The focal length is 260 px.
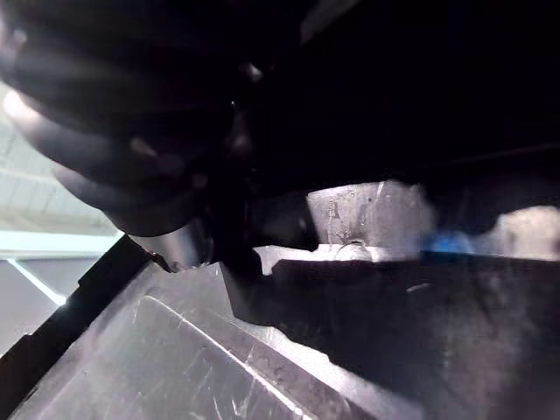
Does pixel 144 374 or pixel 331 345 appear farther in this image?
pixel 144 374

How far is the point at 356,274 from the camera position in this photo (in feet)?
0.209

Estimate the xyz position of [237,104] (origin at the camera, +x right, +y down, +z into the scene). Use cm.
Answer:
(-0.9, -3.0, 7.0)

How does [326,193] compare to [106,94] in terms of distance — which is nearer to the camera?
[106,94]

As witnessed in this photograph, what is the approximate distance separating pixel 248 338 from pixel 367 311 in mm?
35

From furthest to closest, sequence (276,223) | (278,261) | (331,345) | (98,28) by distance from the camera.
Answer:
(276,223) > (278,261) > (331,345) > (98,28)

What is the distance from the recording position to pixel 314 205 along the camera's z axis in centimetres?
7.8

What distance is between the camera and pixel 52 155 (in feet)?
0.143

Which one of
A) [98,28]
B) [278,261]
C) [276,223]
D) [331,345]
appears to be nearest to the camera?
[98,28]

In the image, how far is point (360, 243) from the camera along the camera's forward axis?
0.215 ft

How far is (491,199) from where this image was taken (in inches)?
2.03

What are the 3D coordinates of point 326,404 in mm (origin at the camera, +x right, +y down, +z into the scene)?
(11, 37, 53)

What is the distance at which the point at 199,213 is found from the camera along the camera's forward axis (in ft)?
0.224

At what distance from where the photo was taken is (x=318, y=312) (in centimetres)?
6.5

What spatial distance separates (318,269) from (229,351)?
3.5 cm

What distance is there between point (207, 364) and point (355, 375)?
55mm

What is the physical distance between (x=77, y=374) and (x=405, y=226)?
0.632 feet

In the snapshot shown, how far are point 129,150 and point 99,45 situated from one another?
0.015 meters

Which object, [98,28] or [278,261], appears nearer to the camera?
[98,28]

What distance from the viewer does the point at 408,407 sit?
0.147 feet

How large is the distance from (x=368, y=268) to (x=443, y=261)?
1.5 centimetres

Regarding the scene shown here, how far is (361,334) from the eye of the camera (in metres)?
0.057

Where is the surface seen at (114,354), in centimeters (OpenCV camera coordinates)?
(-8.7, 7.4, 14.4)
